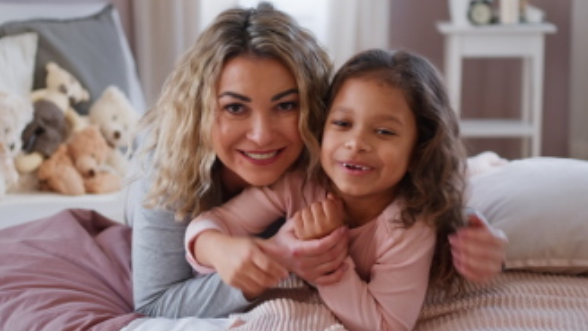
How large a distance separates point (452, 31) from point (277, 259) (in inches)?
115

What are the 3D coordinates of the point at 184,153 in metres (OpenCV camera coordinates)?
(-0.16, -0.02, 1.58)

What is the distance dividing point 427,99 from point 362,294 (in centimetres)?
27

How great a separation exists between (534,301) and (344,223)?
0.30 metres

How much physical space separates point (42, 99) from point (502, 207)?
1.28 metres

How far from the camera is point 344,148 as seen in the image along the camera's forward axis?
1.46 metres

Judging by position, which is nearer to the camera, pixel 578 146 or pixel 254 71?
pixel 254 71

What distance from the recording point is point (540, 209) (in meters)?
1.74

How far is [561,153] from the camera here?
4.90 meters

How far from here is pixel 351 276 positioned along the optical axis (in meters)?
1.46

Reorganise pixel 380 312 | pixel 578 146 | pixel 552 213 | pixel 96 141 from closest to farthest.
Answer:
pixel 380 312
pixel 552 213
pixel 96 141
pixel 578 146

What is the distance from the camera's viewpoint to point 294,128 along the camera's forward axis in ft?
5.08

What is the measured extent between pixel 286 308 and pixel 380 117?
0.28 metres

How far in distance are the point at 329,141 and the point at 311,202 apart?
127 millimetres

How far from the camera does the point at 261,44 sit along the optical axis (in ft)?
5.08

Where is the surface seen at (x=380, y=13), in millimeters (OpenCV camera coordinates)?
(342, -602, 4393)

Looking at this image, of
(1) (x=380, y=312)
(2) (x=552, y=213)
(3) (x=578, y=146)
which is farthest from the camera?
(3) (x=578, y=146)

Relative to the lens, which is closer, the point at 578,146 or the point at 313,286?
the point at 313,286

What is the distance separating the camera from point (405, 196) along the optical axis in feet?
4.95

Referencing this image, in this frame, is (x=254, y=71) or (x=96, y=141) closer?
(x=254, y=71)

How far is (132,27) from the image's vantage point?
13.0 ft

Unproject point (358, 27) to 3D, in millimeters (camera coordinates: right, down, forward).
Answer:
(253, -537, 4326)

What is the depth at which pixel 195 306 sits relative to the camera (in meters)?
1.57
